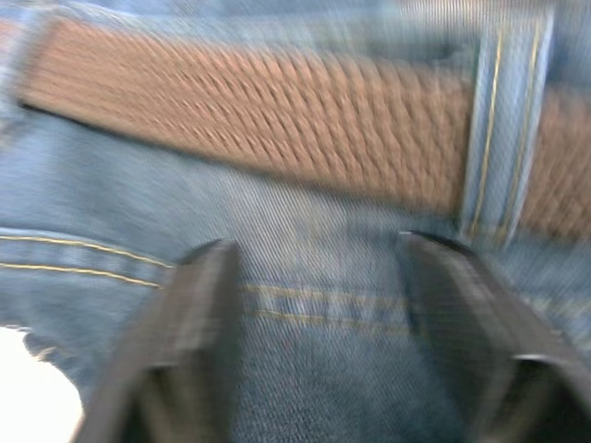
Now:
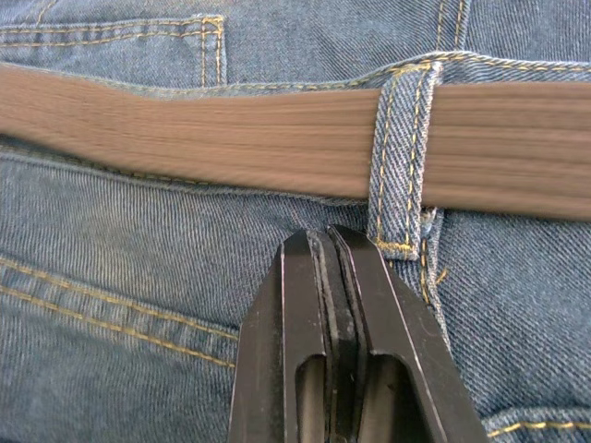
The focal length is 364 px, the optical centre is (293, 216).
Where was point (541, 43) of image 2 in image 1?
out of view
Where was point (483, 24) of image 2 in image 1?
out of view
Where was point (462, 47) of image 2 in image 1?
out of view
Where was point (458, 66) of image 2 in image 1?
out of view
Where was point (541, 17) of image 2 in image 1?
out of view
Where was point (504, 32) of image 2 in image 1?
out of view
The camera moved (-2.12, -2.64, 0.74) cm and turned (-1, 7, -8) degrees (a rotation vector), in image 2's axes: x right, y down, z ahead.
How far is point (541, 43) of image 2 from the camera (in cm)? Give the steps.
Match in image 1: out of view, so can't triangulate
Estimated depth ≈ 10.5 cm
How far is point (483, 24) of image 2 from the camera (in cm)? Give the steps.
Match in image 1: out of view, so can't triangulate
Estimated depth ≈ 11.3 cm
